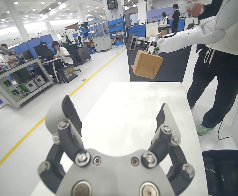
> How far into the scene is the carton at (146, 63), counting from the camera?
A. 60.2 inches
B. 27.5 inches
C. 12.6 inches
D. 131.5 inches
C
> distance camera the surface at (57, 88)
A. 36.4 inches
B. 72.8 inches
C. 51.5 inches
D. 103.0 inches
D
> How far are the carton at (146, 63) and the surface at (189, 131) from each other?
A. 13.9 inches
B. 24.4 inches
A
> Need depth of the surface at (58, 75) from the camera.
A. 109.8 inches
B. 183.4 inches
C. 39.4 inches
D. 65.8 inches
A
